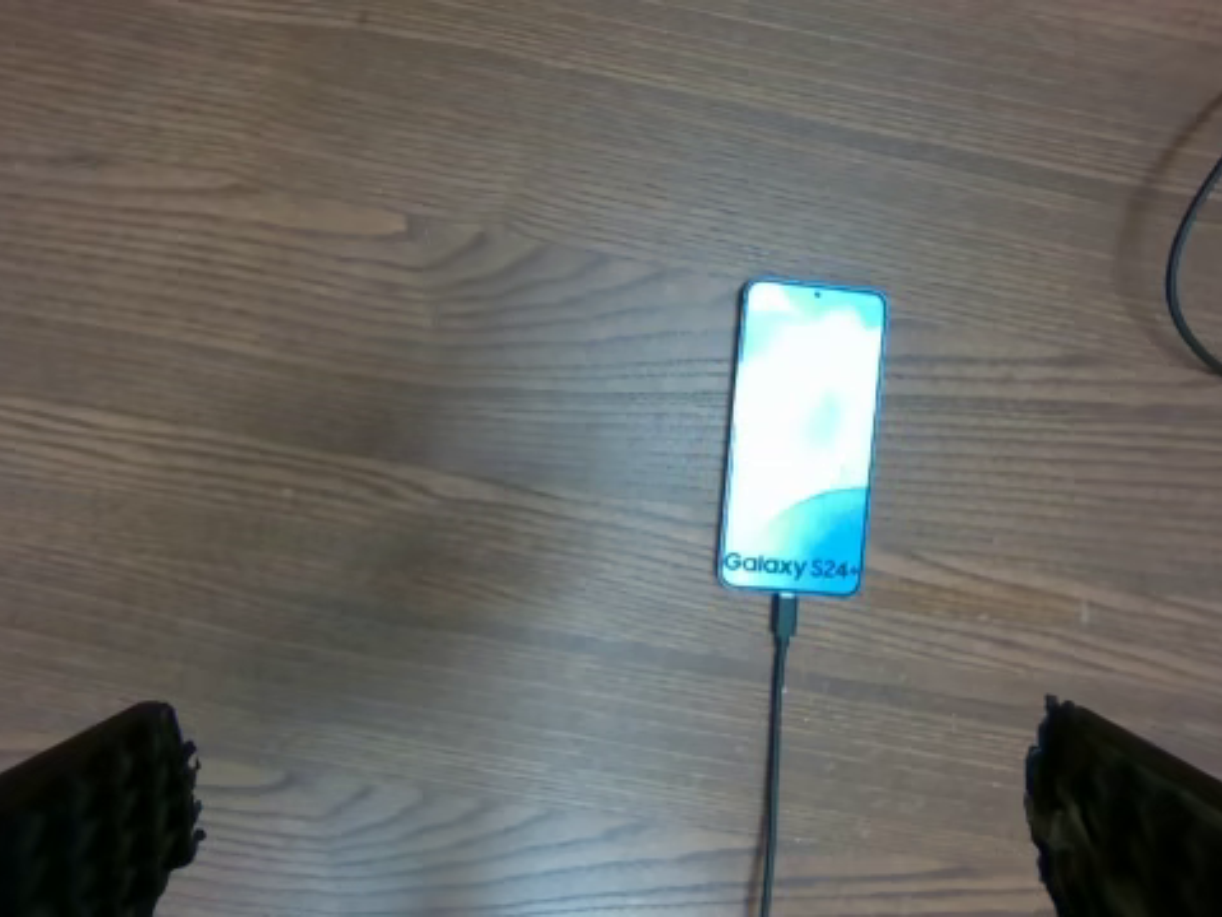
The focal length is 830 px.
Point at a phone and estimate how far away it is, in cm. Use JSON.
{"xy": [808, 368], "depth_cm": 42.1}
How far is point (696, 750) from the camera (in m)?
0.428
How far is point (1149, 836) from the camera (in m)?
0.079
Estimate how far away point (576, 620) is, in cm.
42.2
